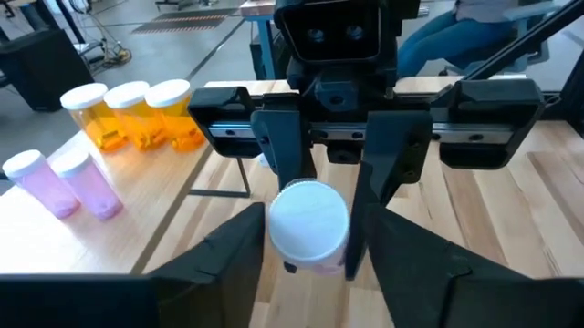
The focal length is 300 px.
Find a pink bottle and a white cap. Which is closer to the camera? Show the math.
Pink bottle: at (76, 168), depth ≈ 22.6 cm
White cap: at (82, 97), depth ≈ 30.7 cm
Depths: 22.6 < 30.7
Closer to the camera: pink bottle
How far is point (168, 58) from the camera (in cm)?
340.8
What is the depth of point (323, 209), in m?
0.104
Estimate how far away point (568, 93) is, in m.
0.488
